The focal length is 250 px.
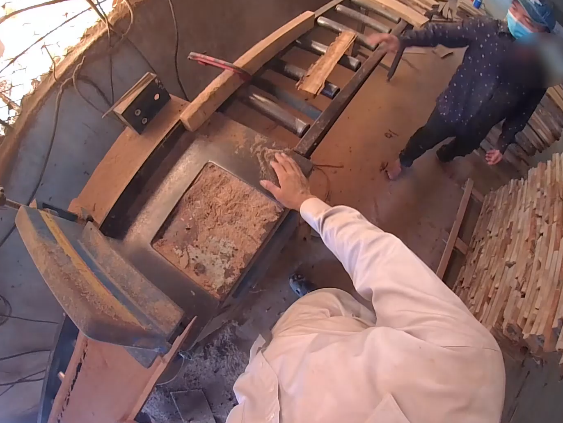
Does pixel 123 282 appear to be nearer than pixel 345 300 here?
Yes

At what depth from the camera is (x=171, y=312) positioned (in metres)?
0.468

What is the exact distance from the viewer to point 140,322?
1.366 ft

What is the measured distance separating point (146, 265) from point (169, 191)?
0.762 ft

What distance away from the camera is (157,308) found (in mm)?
470

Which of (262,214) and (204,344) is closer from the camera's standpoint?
(262,214)

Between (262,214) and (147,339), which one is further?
(262,214)

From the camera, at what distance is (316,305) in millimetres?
576

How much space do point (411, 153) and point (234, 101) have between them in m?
1.242

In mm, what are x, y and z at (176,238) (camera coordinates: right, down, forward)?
(-304, 76, 683)

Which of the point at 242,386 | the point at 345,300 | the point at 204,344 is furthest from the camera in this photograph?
the point at 204,344

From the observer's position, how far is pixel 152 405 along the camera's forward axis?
128.8cm

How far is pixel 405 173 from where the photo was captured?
67.75 inches

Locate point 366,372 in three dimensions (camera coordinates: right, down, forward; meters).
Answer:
(0.090, 0.161, 0.207)

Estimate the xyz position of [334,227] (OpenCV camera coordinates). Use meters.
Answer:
(0.108, 0.032, 0.506)

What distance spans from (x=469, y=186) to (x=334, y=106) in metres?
1.523

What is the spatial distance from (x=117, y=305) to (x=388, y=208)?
1678mm

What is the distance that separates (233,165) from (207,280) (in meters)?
0.340

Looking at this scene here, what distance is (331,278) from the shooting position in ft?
4.767

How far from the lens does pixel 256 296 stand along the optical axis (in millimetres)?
1456

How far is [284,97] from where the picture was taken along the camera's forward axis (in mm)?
819

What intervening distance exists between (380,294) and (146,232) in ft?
2.112

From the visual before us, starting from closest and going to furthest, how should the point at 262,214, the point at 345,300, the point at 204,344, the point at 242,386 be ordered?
the point at 242,386
the point at 345,300
the point at 262,214
the point at 204,344
